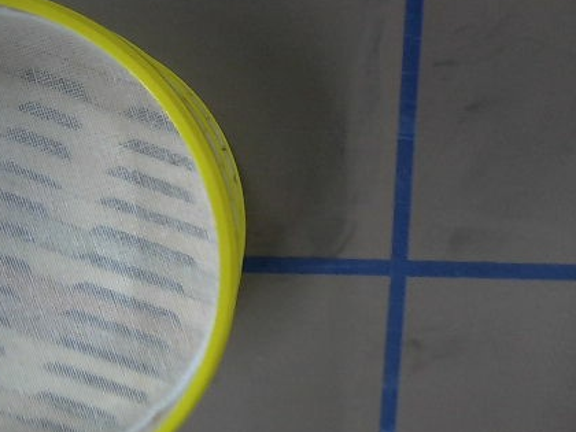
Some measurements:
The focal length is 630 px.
### Does the camera see the surface at <7, 56> at a greater distance than the surface at <468, 408>? Yes or no?
No.

### Can you tell me whether the surface at <110, 306> or the surface at <291, 202> is closer to the camera?
surface at <110, 306>

### Note to self: check how much farther the surface at <158, 373> is from the camera than the surface at <221, 228>. Give it in inches. Number only.
1.6

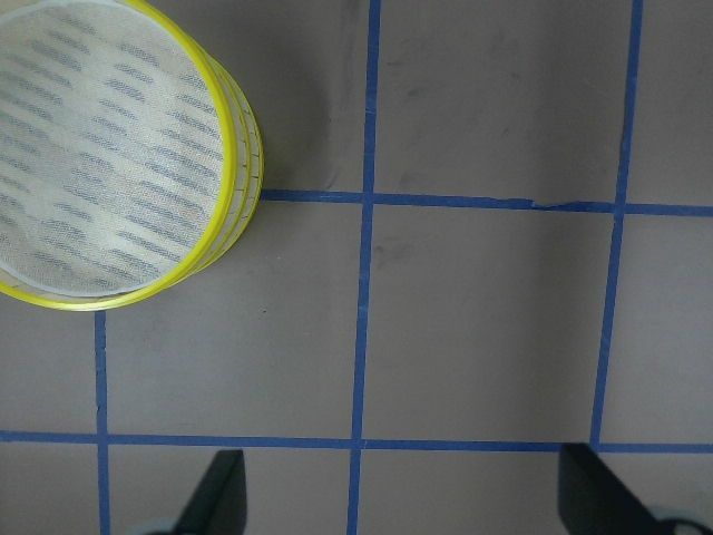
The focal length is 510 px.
### Does the camera see the surface at <93, 342> at a greater distance than the surface at <56, 81>? Yes or no?
Yes.

### Can you tell me whether the surface at <35, 171> or the surface at <345, 57> is closer to the camera?
surface at <35, 171>

